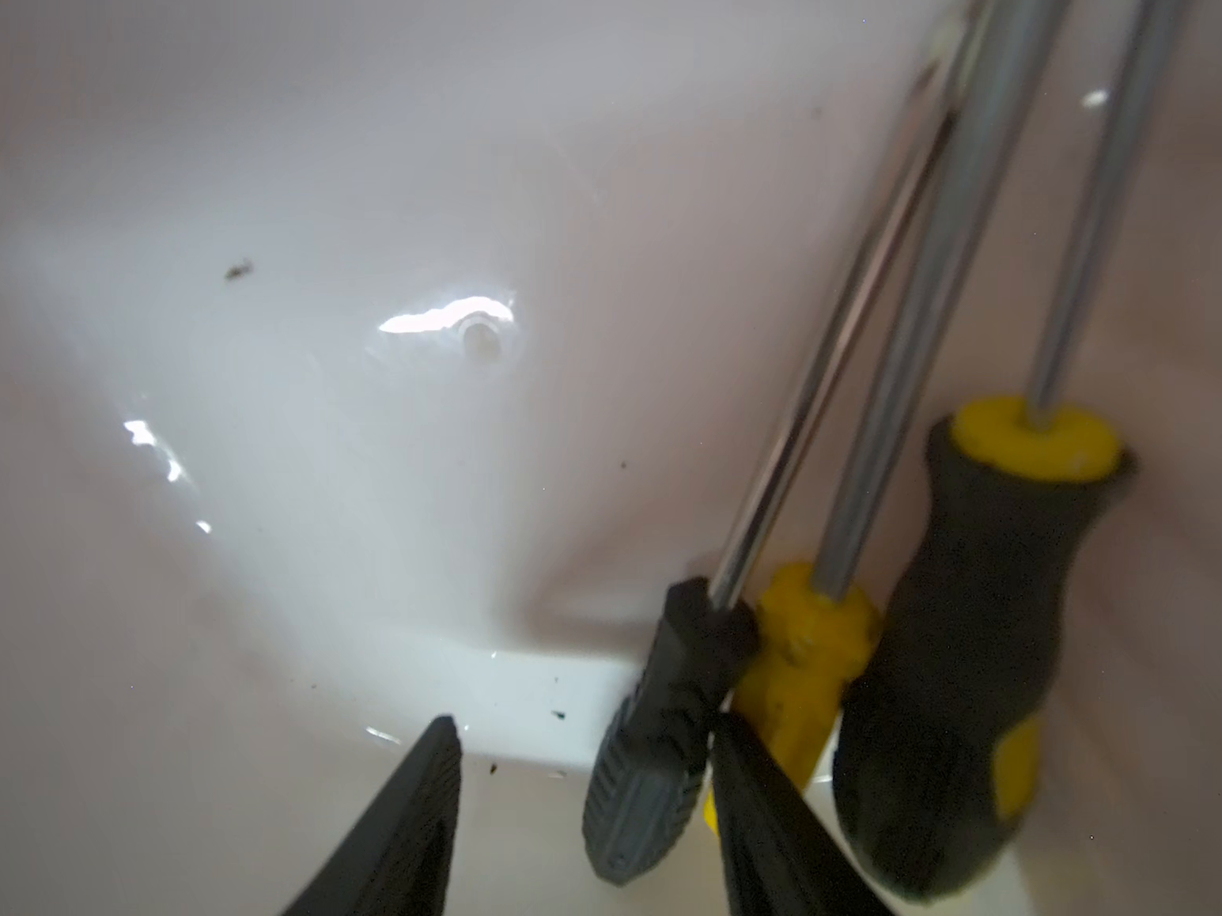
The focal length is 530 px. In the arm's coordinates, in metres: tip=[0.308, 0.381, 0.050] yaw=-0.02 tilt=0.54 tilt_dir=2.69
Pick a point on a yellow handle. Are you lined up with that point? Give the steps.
Yellow handle: at (820, 637)
Going straight down, the gripper lands at: (611, 732)
Error right in the image ≈ 0.033 m
Error up in the image ≈ 0.022 m
Image right, in the arm's axes = (cos(yaw), sin(yaw)) = (cos(-0.02), sin(-0.02)) = (1.000, -0.020)
Image up, in the arm's axes = (-sin(yaw), cos(yaw)) = (0.020, 1.000)
Move = error right × image right + error up × image up = 0.033 × (1.000, -0.020) + 0.022 × (0.020, 1.000) = (0.033, 0.021) m
Target = tip + move = (0.308, 0.381) + (0.033, 0.021) = (0.341, 0.402) m
Distance to move = √(0.033² + 0.021²) = 0.039 m
Lined up (within 0.02 m)? 0.039 ≥ 0.02, so no
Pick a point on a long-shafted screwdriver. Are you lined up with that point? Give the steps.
Long-shafted screwdriver: at (936, 759)
Going straight down, the gripper lands at: (611, 732)
Error right in the image ≈ 0.051 m
Error up in the image ≈ 0.009 m (measured parallel to the ground, though from here the point appears below the landing spot)
Image right, in the arm's axes = (cos(yaw), sin(yaw)) = (cos(-0.02), sin(-0.02)) = (1.000, -0.020)
Image up, in the arm's axes = (-sin(yaw), cos(yaw)) = (0.020, 1.000)
Move = error right × image right + error up × image up = 0.051 × (1.000, -0.020) + 0.009 × (0.020, 1.000) = (0.051, 0.008) m
Target = tip + move = (0.308, 0.381) + (0.051, 0.008) = (0.359, 0.389) m
Distance to move = √(0.051² + 0.008²) = 0.052 m
Lined up (within 0.02 m)? 0.052 ≥ 0.02, so no
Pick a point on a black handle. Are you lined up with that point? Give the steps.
Black handle: at (689, 693)
Going straight down, the gripper lands at: (611, 732)
Error right in the image ≈ 0.014 m
Error up in the image ≈ 0.011 m
Image right, in the arm's axes = (cos(yaw), sin(yaw)) = (cos(-0.02), sin(-0.02)) = (1.000, -0.020)
Image up, in the arm's axes = (-sin(yaw), cos(yaw)) = (0.020, 1.000)
Move = error right × image right + error up × image up = 0.014 × (1.000, -0.020) + 0.011 × (0.020, 1.000) = (0.014, 0.011) m
Target = tip + move = (0.308, 0.381) + (0.014, 0.011) = (0.322, 0.392) m
Distance to move = √(0.014² + 0.011²) = 0.018 m
Lined up (within 0.02 m)? 0.018 < 0.02, so yes
